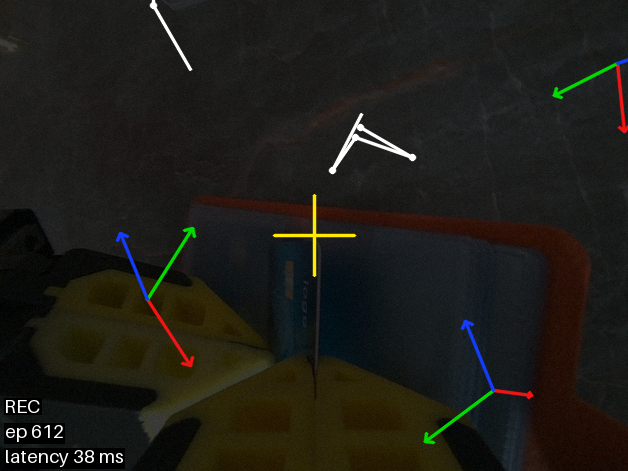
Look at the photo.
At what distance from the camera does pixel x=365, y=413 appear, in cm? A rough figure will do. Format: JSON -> {"answer_cm": 7}
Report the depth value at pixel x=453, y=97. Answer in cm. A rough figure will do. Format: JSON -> {"answer_cm": 11}
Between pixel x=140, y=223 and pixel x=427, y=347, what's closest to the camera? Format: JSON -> {"answer": "pixel x=427, y=347"}
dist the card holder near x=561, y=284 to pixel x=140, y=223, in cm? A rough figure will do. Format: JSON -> {"answer_cm": 18}
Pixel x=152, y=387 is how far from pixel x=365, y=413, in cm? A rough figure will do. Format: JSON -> {"answer_cm": 5}
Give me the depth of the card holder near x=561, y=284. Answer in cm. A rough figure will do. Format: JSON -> {"answer_cm": 9}
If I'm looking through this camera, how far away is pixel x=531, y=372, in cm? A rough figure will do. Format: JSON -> {"answer_cm": 9}
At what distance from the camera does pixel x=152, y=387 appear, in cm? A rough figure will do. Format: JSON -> {"answer_cm": 9}
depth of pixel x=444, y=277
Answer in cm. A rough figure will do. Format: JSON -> {"answer_cm": 10}
